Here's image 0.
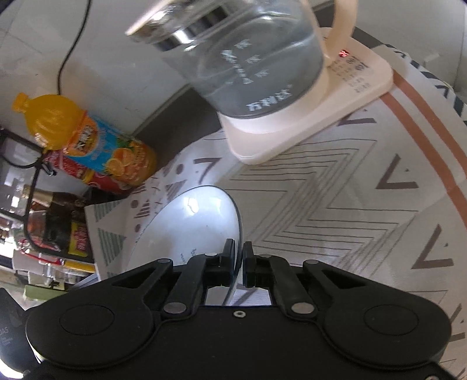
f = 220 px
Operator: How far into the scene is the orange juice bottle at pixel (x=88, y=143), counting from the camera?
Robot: Its depth is about 261mm.
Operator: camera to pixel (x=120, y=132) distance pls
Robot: Maybe 315mm.
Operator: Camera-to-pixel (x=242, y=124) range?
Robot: 233mm, roughly.
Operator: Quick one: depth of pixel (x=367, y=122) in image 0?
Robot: Pixel (x=367, y=122) in image 0 sits about 197mm away.
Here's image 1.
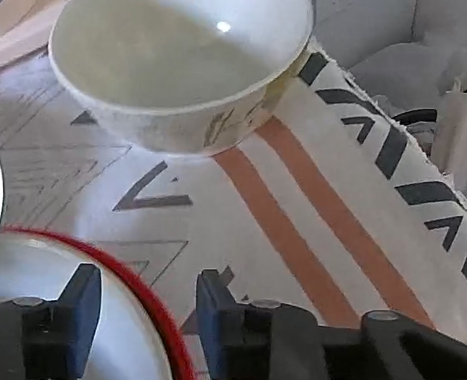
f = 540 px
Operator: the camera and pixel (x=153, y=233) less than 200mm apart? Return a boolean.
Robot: false
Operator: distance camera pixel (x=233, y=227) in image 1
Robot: Close to 302mm.
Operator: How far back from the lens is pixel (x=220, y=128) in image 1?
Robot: Pixel (x=220, y=128) in image 1 sits about 278mm away.
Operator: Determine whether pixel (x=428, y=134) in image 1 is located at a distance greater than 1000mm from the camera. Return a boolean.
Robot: false
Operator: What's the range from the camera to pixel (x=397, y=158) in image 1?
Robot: Somewhere near 318mm.
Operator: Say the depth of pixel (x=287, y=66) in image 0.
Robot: Maybe 158mm.
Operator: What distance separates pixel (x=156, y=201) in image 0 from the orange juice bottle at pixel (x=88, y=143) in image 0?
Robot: Looks like 146mm.
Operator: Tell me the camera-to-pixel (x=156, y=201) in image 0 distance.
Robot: Maybe 336mm.
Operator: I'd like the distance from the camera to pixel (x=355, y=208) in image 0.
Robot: Depth: 180mm.
